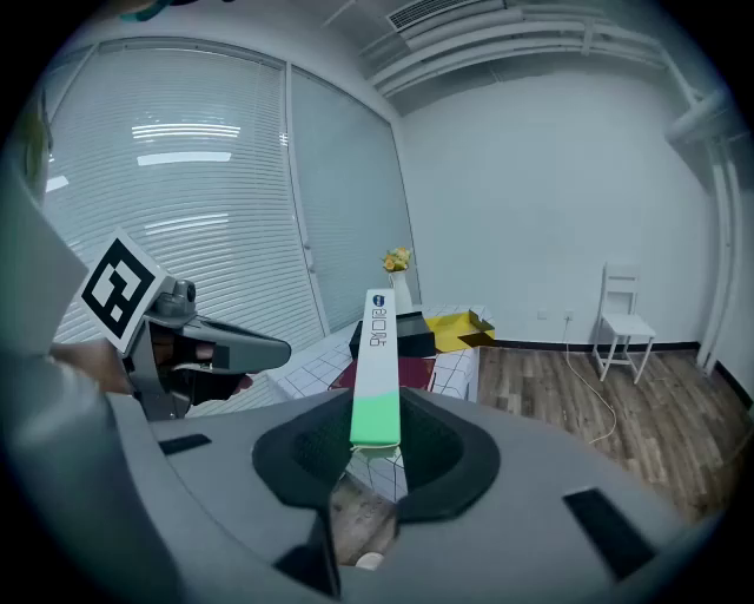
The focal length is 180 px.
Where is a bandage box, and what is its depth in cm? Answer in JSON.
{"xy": [378, 379], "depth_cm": 9.7}
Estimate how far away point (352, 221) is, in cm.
100.7
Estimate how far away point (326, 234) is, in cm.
86.2
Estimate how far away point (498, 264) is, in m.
1.360
